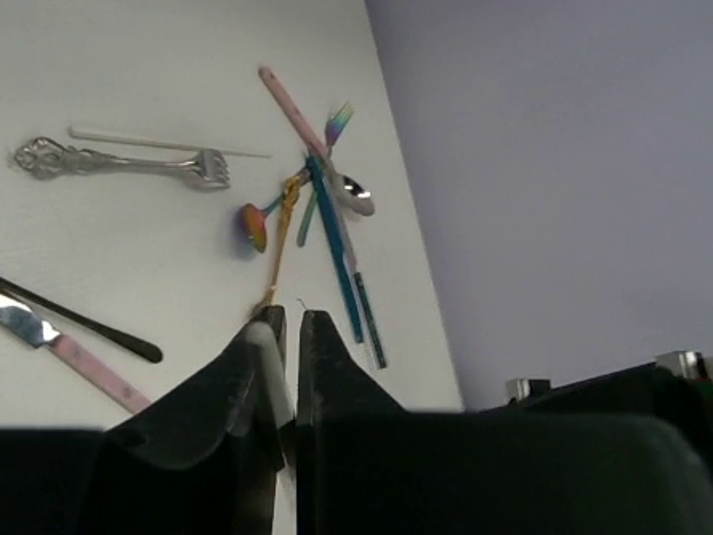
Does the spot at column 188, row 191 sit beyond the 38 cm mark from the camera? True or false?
True.

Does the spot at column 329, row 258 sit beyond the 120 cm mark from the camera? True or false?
False.

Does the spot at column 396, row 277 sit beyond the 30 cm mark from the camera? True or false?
True.

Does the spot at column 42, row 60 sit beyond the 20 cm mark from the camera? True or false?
True.

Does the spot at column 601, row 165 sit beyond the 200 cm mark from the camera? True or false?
False.

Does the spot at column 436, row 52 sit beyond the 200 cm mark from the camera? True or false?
False.

